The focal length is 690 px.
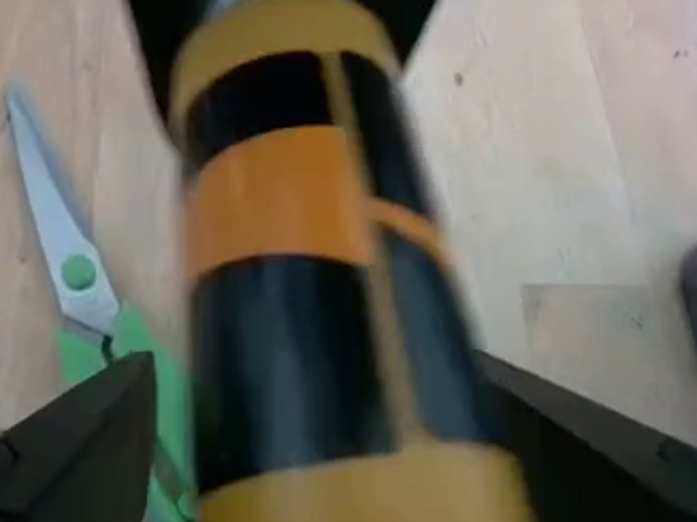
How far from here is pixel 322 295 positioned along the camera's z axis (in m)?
0.07

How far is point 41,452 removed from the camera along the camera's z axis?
6.6cm

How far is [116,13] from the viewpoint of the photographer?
9.69 inches

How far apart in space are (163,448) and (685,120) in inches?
8.96

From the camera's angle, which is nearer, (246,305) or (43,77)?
(246,305)

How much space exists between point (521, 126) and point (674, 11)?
0.10 metres

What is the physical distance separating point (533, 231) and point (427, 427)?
193mm

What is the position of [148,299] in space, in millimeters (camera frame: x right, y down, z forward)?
(-61, 12, 204)

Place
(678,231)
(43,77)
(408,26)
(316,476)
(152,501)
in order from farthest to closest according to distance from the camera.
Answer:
1. (678,231)
2. (43,77)
3. (152,501)
4. (408,26)
5. (316,476)

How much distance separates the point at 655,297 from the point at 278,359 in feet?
0.69

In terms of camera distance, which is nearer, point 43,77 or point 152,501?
point 152,501

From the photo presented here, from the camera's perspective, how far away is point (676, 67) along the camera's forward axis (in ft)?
0.96

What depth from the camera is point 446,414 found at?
64 mm

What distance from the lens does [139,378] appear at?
0.294ft

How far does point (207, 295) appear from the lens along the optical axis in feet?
0.23

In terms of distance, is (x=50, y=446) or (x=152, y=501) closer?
(x=50, y=446)

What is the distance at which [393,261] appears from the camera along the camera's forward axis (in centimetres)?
7.1

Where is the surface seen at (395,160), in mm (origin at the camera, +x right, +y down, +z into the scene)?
(5, -11, 81)

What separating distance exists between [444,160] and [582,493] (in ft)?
0.60

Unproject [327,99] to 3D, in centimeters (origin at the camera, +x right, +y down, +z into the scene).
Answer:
(-0.3, -1.9, 8.1)

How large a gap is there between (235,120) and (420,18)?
0.146 feet

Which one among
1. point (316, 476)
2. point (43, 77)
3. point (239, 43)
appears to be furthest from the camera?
point (43, 77)

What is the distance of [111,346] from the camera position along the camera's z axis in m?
0.19
